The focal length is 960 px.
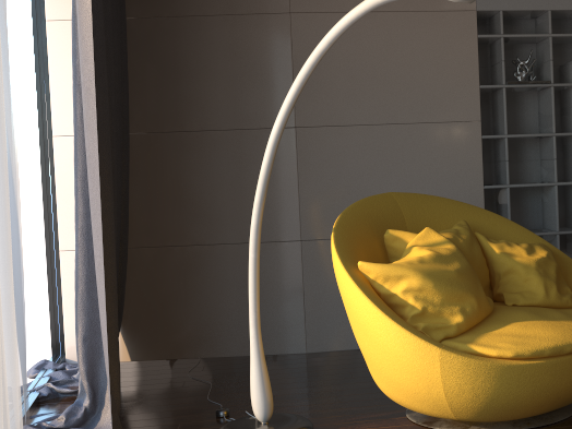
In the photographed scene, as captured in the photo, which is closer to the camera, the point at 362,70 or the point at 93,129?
the point at 93,129

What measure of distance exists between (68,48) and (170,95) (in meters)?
0.67

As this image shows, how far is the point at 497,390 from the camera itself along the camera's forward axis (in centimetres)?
368

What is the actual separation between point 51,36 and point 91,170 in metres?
2.28

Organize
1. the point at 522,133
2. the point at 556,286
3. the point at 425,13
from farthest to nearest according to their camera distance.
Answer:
the point at 522,133 → the point at 425,13 → the point at 556,286

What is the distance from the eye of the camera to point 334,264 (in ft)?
13.4

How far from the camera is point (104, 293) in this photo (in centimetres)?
414

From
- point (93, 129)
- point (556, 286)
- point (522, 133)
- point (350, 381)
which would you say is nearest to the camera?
point (93, 129)

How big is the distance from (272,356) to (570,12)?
2910 millimetres

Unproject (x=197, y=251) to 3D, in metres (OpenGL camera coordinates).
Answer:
(-0.53, -0.23, -6.13)

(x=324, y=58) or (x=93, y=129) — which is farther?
(x=324, y=58)

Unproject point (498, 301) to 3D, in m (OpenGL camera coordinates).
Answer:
(1.01, -0.42, -4.54)

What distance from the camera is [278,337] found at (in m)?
6.07

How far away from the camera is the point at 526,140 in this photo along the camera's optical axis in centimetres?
634

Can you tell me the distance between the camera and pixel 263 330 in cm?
608

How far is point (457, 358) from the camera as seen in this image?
3.66 m

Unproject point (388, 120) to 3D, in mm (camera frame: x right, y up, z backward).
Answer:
(629, 585, -5982)

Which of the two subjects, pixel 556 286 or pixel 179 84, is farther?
pixel 179 84

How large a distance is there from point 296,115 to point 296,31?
1.68 ft

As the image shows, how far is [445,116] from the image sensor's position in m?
5.98

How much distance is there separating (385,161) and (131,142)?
154 centimetres

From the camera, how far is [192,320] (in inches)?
242

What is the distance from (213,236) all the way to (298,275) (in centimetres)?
57
